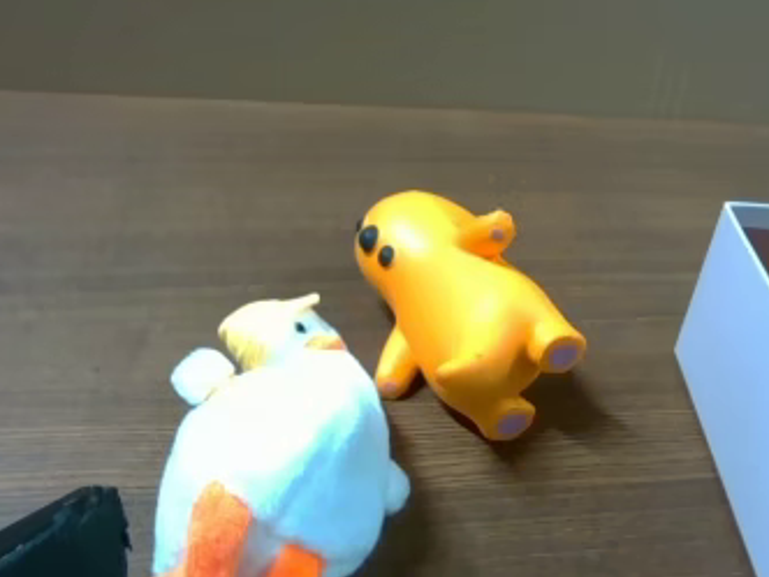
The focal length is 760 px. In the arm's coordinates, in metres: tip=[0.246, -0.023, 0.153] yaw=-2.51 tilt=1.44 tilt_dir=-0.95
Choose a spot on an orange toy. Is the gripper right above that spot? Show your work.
Orange toy: pixel (480, 334)
Where the gripper would land: below the image
Gap right in the image: about 0.009 m
Gap up in the image: about 0.177 m
Image right, in the arm's axes = (cos(yaw), sin(yaw)) = (cos(-2.51), sin(-2.51)) = (-0.807, -0.590)
Image up, in the arm's axes = (-sin(yaw), cos(yaw)) = (0.590, -0.807)
Move = gap right * image right + gap up * image up = 0.009 * (-0.807, -0.590) + 0.177 * (0.590, -0.807) = (0.097, -0.148) m
New position = tip + move = (0.246, -0.023) + (0.097, -0.148) = (0.343, -0.171) m
Length of the move = sqrt(0.097^2 + (-0.148)^2) = 0.177 m
Lined up (within 0.02 m)? 0.177 >= 0.02, so no
